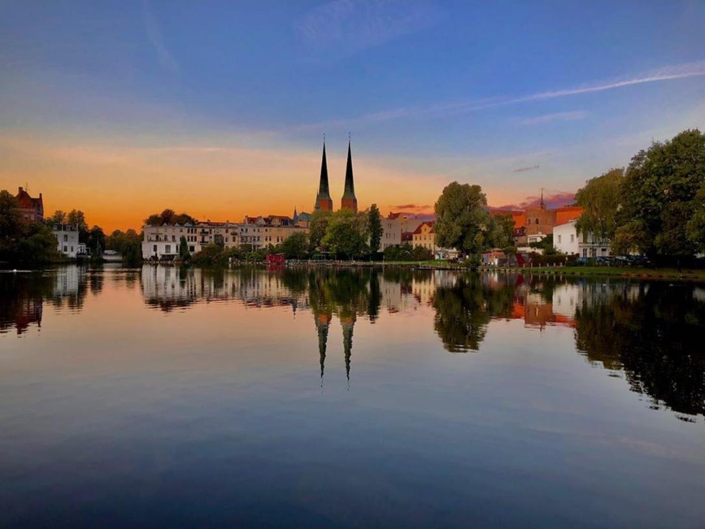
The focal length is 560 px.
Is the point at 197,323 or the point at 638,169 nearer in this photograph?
the point at 197,323

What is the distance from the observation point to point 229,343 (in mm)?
17794

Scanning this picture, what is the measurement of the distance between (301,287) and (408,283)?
11.4 meters

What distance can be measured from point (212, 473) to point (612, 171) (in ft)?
238

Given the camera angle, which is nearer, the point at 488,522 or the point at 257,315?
the point at 488,522

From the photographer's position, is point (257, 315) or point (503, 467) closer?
point (503, 467)

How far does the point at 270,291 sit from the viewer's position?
40965 mm

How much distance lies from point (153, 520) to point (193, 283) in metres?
45.6

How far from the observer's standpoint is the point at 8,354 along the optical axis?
1528cm

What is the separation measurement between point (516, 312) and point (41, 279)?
44.5m

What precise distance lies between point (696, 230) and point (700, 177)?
1014 cm

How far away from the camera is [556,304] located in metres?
31.3

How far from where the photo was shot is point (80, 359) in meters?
14.9

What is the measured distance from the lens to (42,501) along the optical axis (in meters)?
6.69

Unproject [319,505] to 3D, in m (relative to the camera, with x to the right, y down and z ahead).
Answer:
(-0.41, 2.92, 6.76)

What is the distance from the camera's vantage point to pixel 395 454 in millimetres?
8383

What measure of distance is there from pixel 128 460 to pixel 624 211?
6217cm

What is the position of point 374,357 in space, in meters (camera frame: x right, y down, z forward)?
(0.61, 2.63, 15.71)

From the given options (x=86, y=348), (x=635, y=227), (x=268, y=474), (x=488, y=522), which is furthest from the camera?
(x=635, y=227)

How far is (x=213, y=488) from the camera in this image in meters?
7.17

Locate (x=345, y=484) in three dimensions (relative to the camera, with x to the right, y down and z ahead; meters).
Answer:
(-0.09, 2.89, 7.32)

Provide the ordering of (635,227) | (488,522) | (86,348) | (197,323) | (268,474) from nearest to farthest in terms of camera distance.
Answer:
(488,522)
(268,474)
(86,348)
(197,323)
(635,227)

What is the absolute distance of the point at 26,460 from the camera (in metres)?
7.93
